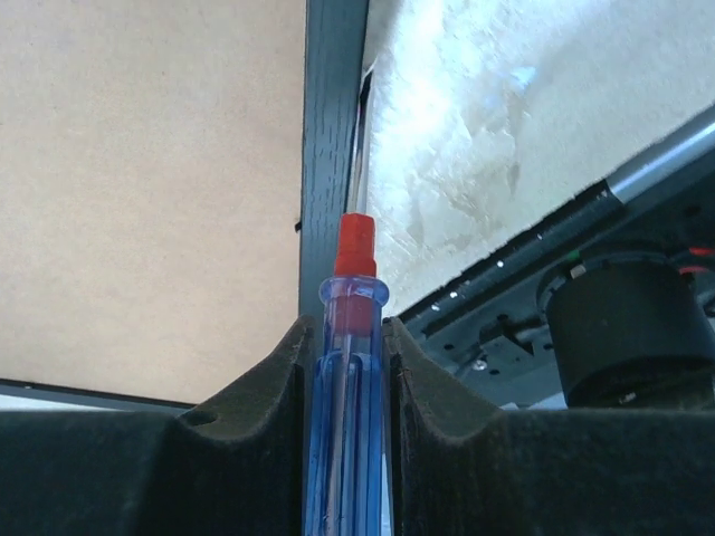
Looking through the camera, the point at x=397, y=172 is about 21.4cm away.
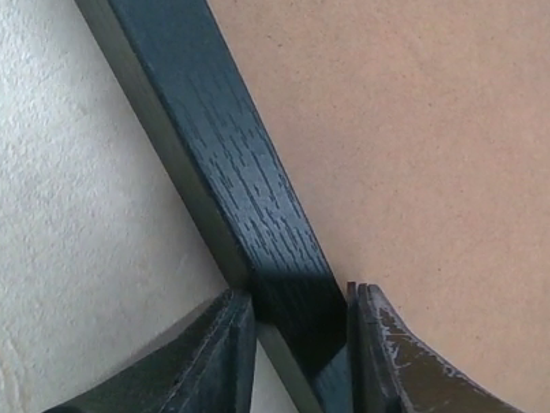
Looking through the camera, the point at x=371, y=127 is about 15.3cm away.
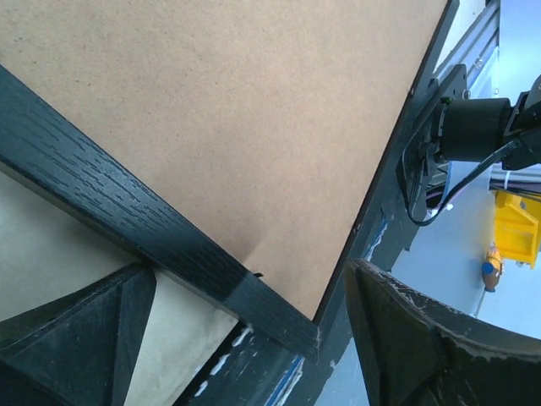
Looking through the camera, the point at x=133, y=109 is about 13.2cm away.
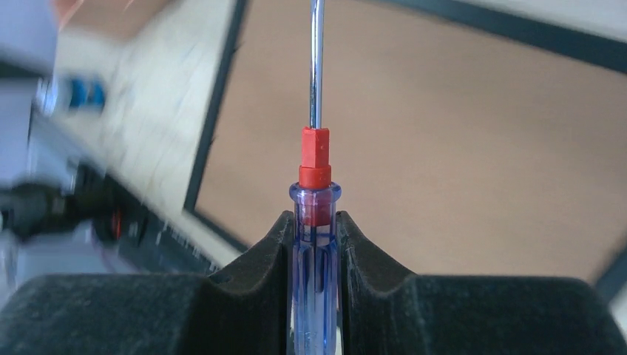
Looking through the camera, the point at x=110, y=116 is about 54.2cm away.
